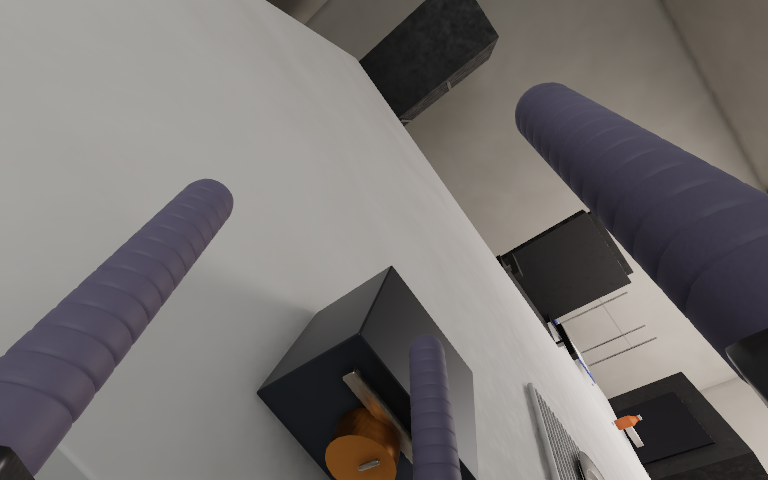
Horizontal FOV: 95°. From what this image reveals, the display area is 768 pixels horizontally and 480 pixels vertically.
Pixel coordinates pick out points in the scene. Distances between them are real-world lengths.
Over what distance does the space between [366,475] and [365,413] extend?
0.041 m

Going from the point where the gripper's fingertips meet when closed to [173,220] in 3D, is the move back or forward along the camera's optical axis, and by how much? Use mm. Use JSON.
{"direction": "back", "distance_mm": 39}

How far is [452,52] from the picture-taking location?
1994 millimetres

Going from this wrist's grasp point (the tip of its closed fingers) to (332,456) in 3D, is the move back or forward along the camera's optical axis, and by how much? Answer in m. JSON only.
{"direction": "forward", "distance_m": 0.112}

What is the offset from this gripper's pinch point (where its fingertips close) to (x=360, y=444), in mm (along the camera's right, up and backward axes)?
(-18, -144, -103)

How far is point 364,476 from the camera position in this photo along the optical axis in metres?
0.252

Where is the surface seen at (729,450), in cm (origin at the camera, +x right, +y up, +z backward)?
(230.8, -140.6, -237.8)

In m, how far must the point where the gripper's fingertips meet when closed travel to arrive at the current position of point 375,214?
0.619

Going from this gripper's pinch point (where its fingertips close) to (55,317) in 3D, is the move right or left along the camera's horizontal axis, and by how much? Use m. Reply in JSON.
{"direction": "left", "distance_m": 0.067}

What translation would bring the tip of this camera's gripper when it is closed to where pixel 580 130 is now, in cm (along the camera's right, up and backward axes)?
(3.9, 1.9, 6.7)

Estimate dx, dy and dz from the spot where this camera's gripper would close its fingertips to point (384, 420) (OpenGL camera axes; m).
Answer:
(-0.002, -0.134, -0.116)

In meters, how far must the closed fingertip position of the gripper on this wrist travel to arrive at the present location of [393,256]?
0.568

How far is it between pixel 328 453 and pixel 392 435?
4.7 centimetres

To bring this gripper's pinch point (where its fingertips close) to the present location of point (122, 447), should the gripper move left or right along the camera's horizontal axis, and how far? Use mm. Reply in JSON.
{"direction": "left", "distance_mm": 147}

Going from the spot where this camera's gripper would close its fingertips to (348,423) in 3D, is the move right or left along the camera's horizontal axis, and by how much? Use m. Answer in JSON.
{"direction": "left", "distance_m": 0.028}

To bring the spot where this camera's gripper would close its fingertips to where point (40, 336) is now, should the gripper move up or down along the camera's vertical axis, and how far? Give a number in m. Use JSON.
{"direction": "down", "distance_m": 0.022}

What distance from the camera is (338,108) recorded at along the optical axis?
0.996 m

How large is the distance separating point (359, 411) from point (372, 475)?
0.042 metres

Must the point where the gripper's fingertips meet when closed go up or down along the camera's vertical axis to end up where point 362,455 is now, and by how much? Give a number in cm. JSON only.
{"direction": "down", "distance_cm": 15.3}

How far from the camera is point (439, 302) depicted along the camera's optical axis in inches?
30.81
